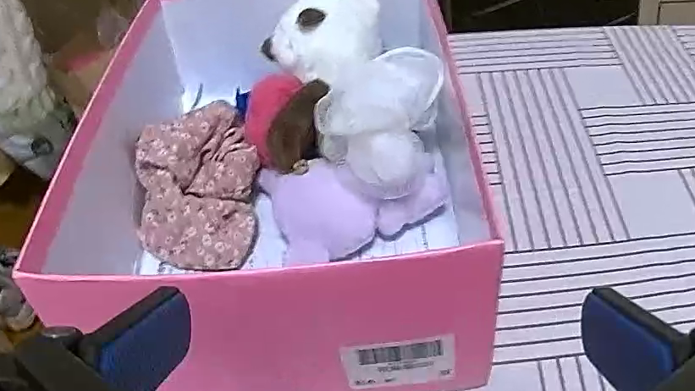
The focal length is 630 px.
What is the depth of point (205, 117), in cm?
40.7
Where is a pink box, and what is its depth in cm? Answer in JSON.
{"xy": [280, 336], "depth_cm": 25.2}
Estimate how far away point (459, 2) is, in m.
1.022
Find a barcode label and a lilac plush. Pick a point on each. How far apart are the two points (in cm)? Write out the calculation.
Barcode label: at (421, 359), depth ≈ 27.0 cm
Lilac plush: at (328, 217), depth ≈ 35.6 cm
Offset across the image ≈ 7.2 cm
Depth offset = 35.6 - 27.0 = 8.6 cm
Total distance = √(offset across the image² + depth offset²) = √(7.2² + 8.6²) = 11.2 cm
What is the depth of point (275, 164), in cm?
38.2
